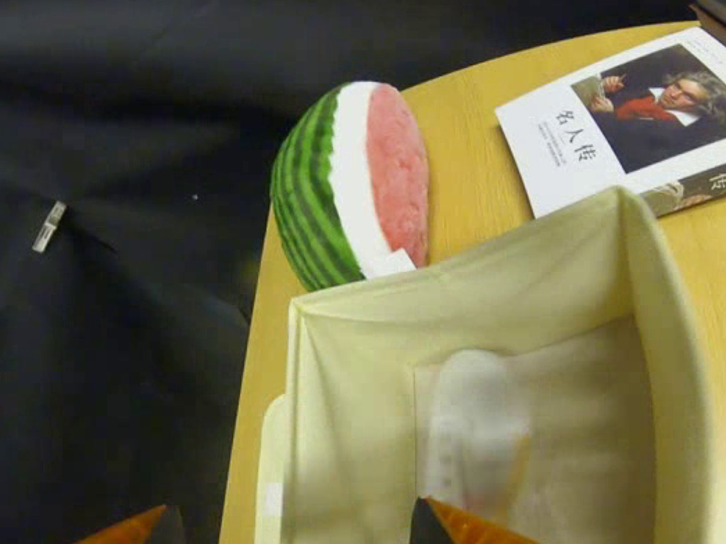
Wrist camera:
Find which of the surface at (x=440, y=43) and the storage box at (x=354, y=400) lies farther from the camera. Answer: The surface at (x=440, y=43)
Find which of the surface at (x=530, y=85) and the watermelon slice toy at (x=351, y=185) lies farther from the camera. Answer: The surface at (x=530, y=85)
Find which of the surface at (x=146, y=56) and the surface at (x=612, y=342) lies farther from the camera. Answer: The surface at (x=146, y=56)
